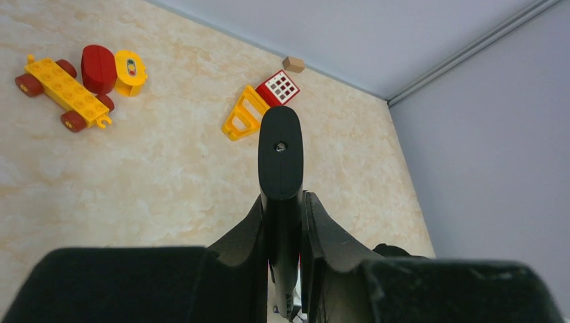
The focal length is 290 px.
Q: I'd like the distance from the camera to the spot at (262,96). [inches] A rough figure will do. Number only.
A: 24
Q: Say whether the red block at (99,67) is located less than 10 inches from the camera that shot this. Write 1 for yes and 0 for no.
A: 0
Q: Distance of the yellow wheeled block car at (64,92) relative to the spot at (496,15)? [inches] A rough figure will do. Number only.
A: 37
